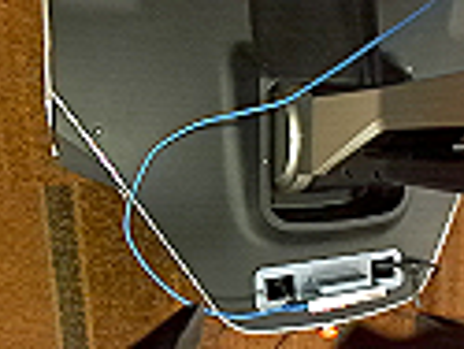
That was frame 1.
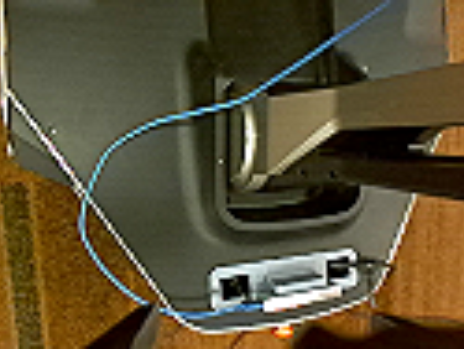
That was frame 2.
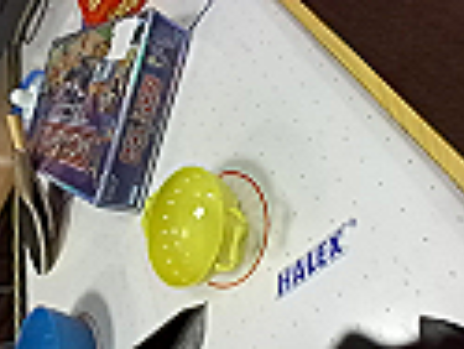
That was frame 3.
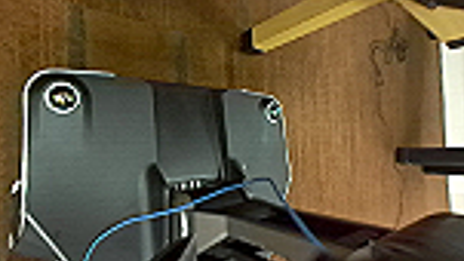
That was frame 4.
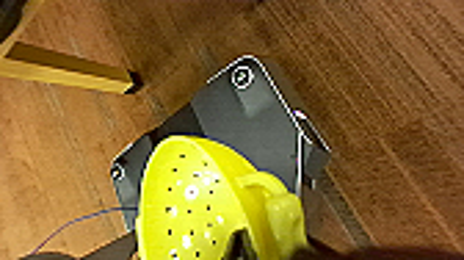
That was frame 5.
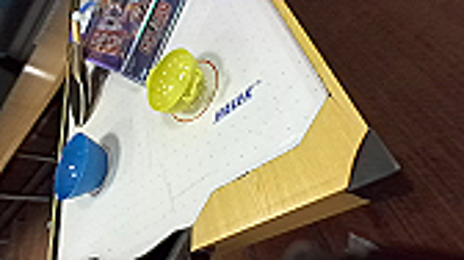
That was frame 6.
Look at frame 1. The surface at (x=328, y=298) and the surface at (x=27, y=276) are 549 millimetres apart.
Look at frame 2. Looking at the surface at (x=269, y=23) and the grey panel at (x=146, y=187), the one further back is the surface at (x=269, y=23).
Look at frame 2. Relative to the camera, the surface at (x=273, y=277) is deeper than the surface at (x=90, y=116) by 71 millimetres.
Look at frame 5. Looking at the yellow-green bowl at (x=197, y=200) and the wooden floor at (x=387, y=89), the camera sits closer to the yellow-green bowl.
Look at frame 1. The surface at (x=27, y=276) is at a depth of 639 millimetres.
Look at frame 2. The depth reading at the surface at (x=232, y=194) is 442 millimetres.
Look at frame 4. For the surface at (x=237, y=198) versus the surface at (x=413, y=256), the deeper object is the surface at (x=237, y=198).
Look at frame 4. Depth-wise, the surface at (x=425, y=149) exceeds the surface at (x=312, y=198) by 572 millimetres.
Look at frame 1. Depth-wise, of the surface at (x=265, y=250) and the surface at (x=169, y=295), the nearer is the surface at (x=265, y=250).
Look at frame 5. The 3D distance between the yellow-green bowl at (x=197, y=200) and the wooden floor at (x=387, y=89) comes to 740 millimetres.
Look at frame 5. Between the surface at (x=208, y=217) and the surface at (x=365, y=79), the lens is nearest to the surface at (x=208, y=217).
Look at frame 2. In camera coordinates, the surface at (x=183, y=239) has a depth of 383 millimetres.
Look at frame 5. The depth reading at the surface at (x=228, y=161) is 148 millimetres.
